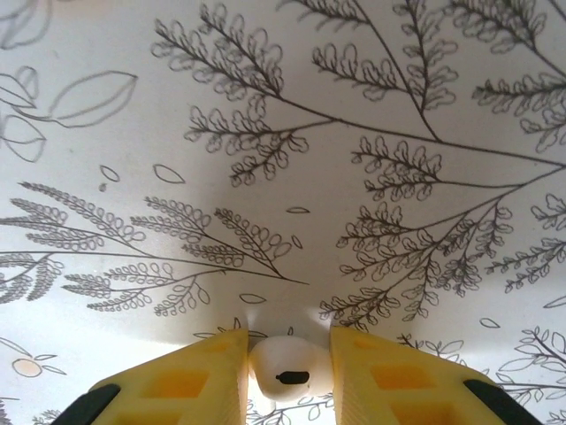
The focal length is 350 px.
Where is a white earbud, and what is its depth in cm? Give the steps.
Pixel: (281, 378)
Edges: (287, 336), (293, 399)
Size in the image = sqrt((293 - 287)**2 + (399 - 336)**2) = 63 px
Actual size ~ 1.7 cm
Distance = focal length * actual size / size in the image = 350 * 1.7 / 63 = 9.4 cm
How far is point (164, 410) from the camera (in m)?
0.058
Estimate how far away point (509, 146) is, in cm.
6.9
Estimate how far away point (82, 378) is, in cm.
10.4
